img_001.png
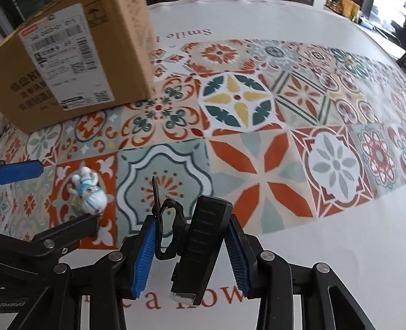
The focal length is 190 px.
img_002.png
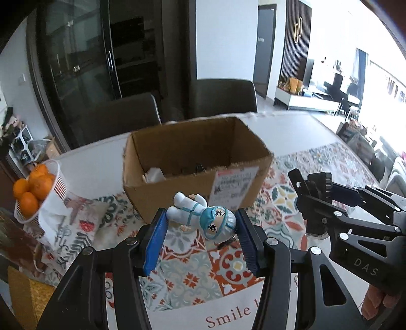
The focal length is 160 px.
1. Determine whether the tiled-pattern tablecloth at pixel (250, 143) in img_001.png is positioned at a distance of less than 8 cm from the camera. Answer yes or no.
No
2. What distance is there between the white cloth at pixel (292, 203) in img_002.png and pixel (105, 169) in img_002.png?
Around 55.4 cm
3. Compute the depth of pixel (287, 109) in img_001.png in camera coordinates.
Around 20.5 cm
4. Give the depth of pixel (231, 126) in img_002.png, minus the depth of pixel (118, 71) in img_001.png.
17.6 cm
